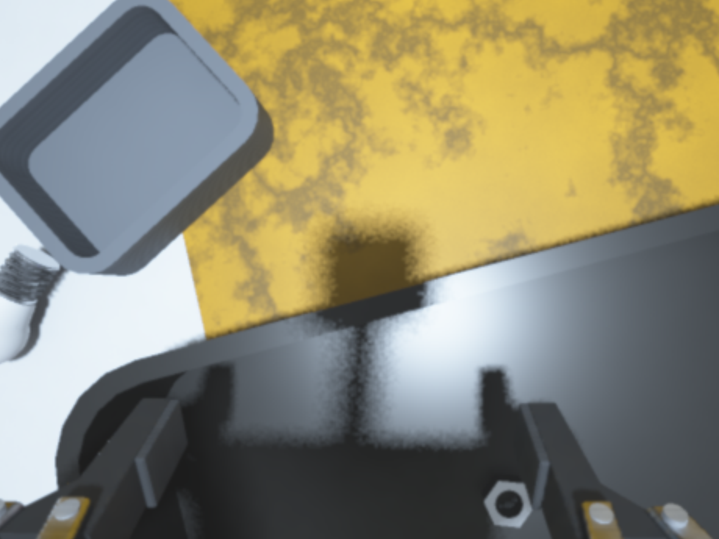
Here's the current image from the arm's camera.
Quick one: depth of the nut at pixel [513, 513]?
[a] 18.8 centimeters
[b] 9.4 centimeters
[a]

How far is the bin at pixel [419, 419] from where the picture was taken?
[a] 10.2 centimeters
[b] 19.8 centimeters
[b]

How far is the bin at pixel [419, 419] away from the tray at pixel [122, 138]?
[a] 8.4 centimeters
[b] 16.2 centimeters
[b]

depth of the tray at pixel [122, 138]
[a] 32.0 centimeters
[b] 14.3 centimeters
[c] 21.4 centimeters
[c]

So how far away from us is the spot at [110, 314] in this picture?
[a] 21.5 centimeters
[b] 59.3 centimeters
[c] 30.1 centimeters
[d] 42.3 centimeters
[a]

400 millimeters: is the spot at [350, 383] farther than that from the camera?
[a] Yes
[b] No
[b]

